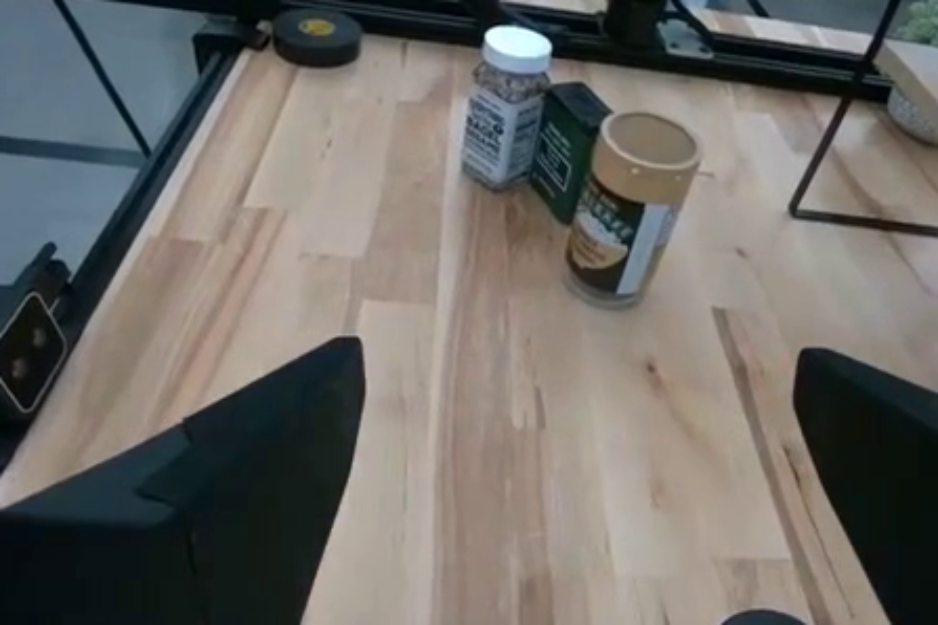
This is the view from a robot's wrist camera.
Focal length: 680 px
**Moving the center of a region of interest from the white-lidded jar over to the tan cylinder at [649, 149], is the horizontal move to the left or right?**
right

**If the camera wanted to lean toward the tan cylinder at [649, 149], which way would it lean, right or left?**
right

